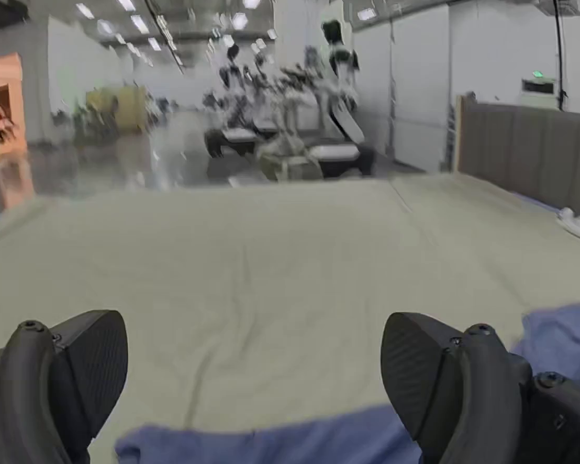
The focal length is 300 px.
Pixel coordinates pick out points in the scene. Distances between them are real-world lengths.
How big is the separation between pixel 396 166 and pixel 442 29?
1.69 metres

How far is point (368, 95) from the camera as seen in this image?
385.8 cm

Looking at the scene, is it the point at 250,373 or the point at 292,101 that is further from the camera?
the point at 292,101

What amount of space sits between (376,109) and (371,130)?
324mm

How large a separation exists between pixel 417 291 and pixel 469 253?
0.22 meters

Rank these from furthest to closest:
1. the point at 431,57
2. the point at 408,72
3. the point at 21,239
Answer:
the point at 408,72 → the point at 431,57 → the point at 21,239

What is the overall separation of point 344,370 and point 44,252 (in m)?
0.70

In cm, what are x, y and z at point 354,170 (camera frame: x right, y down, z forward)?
(62.0, -56.2, 274.7)

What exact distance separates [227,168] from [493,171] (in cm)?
300.9

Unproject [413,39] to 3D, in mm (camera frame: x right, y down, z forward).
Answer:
(1478, -2078, 2702)

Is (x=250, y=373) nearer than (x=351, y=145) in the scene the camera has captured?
Yes

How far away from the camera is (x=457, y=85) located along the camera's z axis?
2.43 meters

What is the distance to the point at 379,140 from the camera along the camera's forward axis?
384.8 cm

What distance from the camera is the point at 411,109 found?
10.151 feet

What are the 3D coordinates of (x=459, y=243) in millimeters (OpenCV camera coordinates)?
(426, 42, 682)

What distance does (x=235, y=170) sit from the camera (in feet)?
11.43

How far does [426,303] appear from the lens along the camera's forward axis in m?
0.49

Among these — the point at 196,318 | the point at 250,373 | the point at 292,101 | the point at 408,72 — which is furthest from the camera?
the point at 292,101

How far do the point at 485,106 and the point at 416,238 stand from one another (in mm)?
882

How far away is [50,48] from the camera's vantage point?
4.27 meters

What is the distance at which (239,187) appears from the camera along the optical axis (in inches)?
43.51

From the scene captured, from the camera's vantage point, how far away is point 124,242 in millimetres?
650

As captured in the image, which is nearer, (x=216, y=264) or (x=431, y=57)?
(x=216, y=264)
